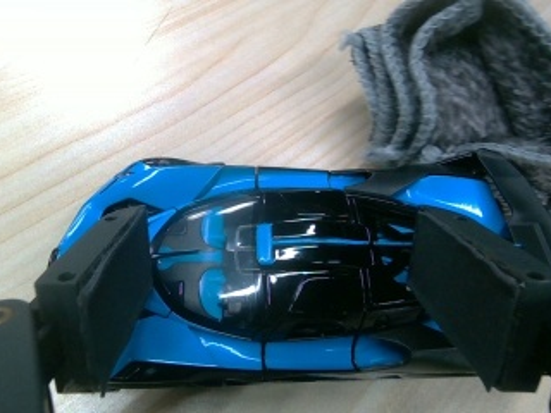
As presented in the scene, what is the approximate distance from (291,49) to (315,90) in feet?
0.094

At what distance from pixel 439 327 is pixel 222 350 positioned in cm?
5.1

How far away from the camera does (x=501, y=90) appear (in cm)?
15.6

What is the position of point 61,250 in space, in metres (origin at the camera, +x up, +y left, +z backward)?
(-0.012, 0.057, -0.095)

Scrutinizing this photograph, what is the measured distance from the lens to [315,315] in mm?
87

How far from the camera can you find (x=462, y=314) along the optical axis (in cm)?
7.6

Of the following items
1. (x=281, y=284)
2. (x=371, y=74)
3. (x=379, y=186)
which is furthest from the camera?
(x=371, y=74)

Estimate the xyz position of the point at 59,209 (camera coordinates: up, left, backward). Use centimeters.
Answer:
(-0.1, 7.8, -12.9)

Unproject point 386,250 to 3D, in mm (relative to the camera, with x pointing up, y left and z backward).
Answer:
(-11, -27, -93)

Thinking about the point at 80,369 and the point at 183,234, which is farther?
the point at 183,234

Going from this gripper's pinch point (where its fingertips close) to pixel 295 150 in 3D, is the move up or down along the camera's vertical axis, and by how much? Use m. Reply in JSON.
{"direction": "up", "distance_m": 0.031}

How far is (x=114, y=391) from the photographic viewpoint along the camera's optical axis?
106mm

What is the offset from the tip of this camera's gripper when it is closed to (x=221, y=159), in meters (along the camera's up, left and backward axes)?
(0.027, 0.022, -0.037)

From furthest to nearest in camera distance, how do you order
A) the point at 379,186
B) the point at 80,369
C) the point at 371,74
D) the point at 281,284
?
1. the point at 371,74
2. the point at 379,186
3. the point at 281,284
4. the point at 80,369

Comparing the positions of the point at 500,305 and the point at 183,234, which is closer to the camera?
the point at 500,305

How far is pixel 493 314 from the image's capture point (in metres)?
0.069

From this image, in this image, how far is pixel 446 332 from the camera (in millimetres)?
81

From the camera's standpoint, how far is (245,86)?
0.562ft

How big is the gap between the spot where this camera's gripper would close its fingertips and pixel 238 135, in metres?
0.060

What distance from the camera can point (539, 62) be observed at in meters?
0.138

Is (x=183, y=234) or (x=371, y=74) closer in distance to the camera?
(x=183, y=234)

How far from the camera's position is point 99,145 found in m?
0.144

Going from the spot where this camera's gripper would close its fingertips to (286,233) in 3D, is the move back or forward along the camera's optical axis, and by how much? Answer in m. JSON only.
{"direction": "back", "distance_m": 0.023}

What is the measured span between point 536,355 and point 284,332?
0.046 meters

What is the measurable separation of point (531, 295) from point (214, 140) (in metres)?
0.120

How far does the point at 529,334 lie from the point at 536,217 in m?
0.053
